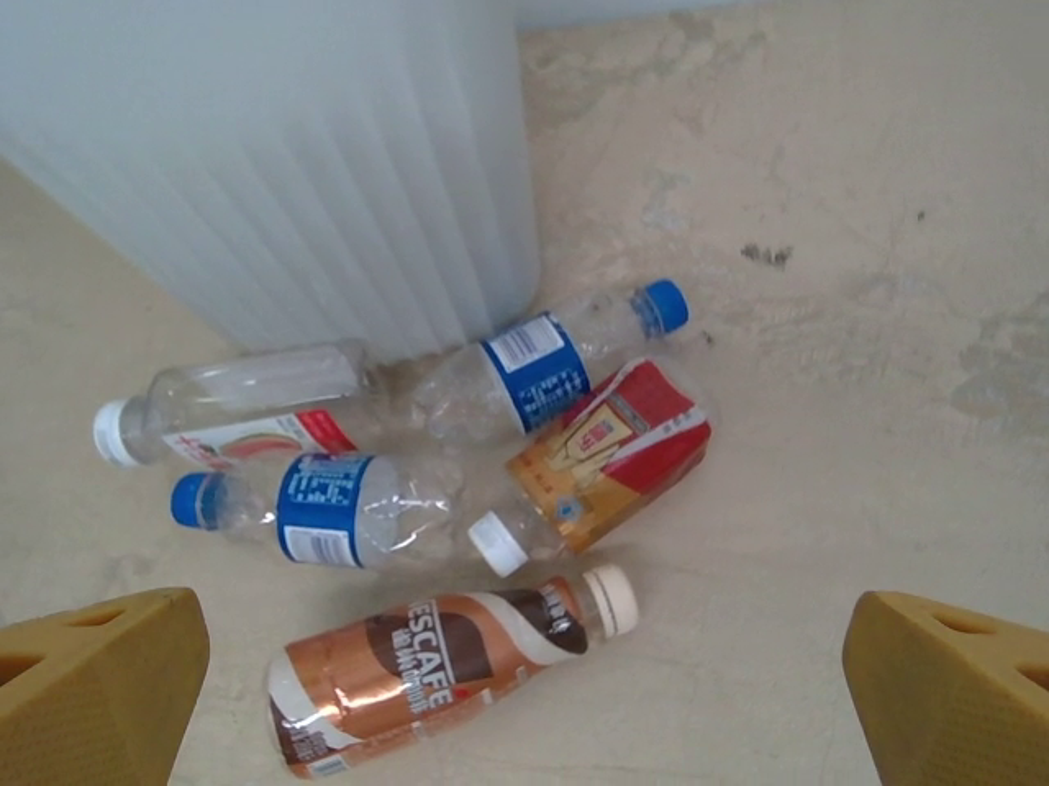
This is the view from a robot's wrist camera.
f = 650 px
1. Which side of the white cap located at (x=610, y=585) is the bottle located at (x=363, y=688) not on, right or left?
right
2. If the white cap located at (x=610, y=585) slid into the bottle located at (x=363, y=688), which way would the bottle located at (x=363, y=688) get knocked from the camera's view, left or right?
left
